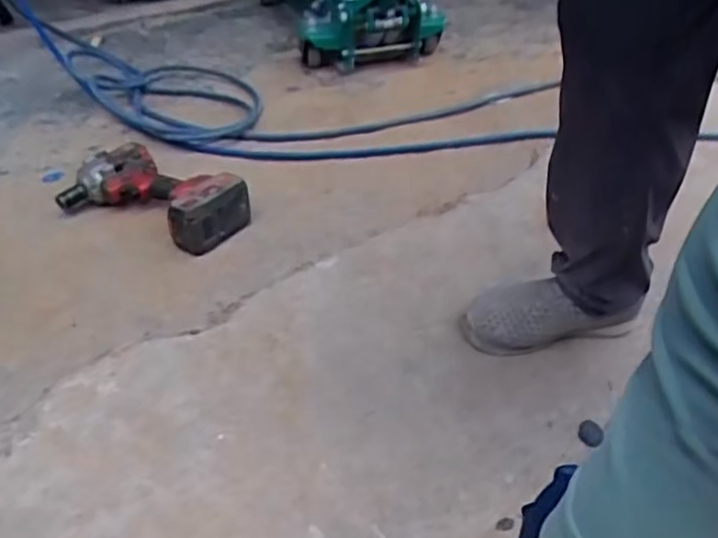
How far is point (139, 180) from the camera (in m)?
1.03
